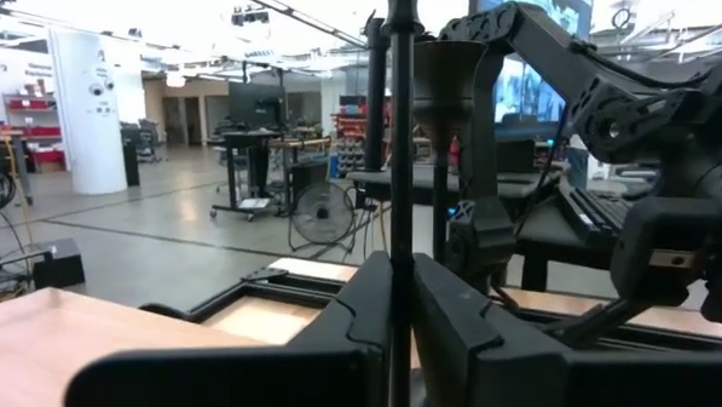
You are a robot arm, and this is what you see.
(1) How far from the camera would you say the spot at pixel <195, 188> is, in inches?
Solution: 204.4
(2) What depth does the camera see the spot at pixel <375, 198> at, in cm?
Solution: 102.8
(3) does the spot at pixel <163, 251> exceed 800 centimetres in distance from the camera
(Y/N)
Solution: N
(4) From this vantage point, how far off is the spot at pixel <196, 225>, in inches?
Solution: 150.4
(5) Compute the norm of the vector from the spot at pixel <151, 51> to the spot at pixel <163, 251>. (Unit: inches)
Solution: 137.1
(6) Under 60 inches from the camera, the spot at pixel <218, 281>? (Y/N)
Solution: N
